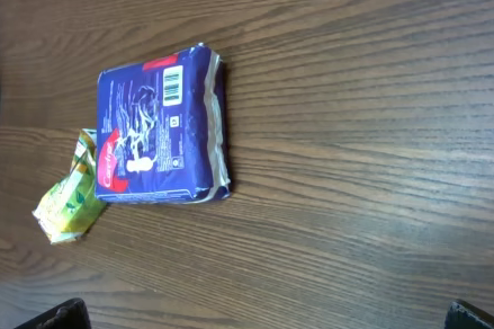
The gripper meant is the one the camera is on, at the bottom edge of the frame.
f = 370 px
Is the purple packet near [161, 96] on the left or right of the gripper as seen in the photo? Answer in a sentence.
The purple packet near [161, 96] is positioned to the gripper's left.
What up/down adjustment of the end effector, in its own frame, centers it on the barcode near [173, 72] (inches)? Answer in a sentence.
In the gripper's own frame, the vertical correction needed to align with the barcode near [173, 72] is 1.2 inches up.
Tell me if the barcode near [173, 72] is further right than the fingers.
no
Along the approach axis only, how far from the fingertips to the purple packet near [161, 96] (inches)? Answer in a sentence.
The approach depth from the fingertips to the purple packet near [161, 96] is about 9.3 inches.
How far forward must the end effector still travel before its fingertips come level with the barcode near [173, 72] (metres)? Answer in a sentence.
To be level with the barcode near [173, 72], the gripper must still advance 0.242 metres.
